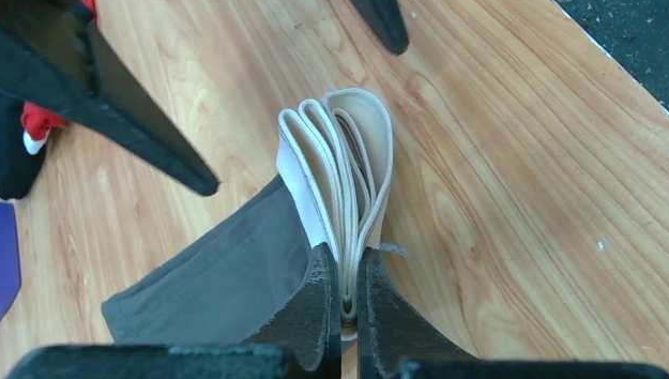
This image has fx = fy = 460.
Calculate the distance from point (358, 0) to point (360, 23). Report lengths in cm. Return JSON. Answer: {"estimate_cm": 7}
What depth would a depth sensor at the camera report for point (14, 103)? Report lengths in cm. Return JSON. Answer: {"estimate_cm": 41}
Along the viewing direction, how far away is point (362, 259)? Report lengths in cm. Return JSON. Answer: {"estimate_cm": 13}
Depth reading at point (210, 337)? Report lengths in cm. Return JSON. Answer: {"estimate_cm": 24}
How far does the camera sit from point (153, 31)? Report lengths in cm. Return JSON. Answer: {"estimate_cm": 35}
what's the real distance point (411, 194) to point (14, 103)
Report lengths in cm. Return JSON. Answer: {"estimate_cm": 39}
